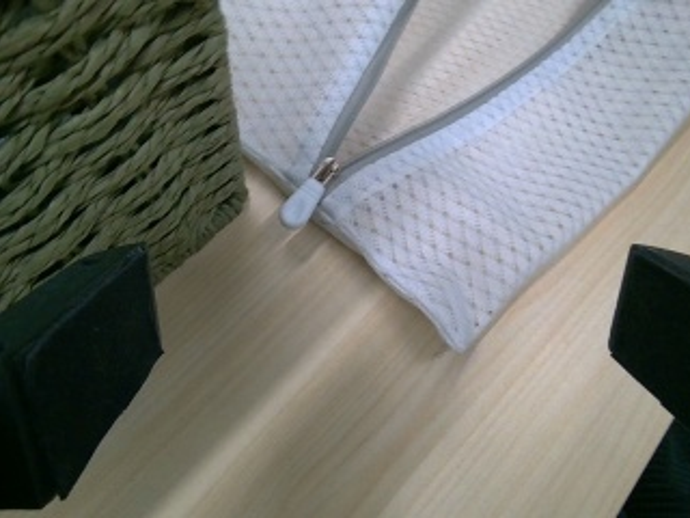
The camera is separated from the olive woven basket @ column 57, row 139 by 0.093 meters.
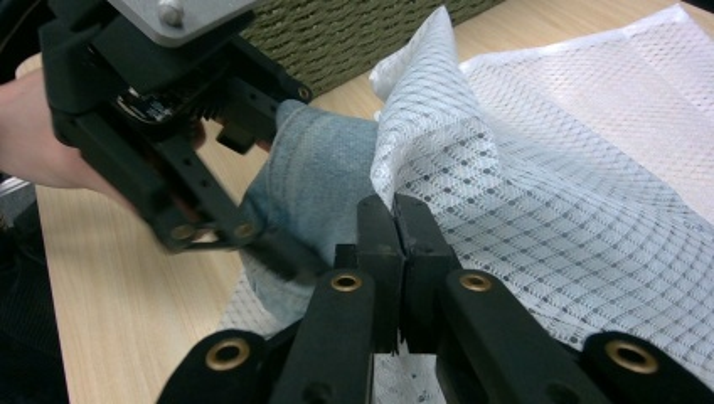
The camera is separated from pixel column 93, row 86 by 0.125 meters.
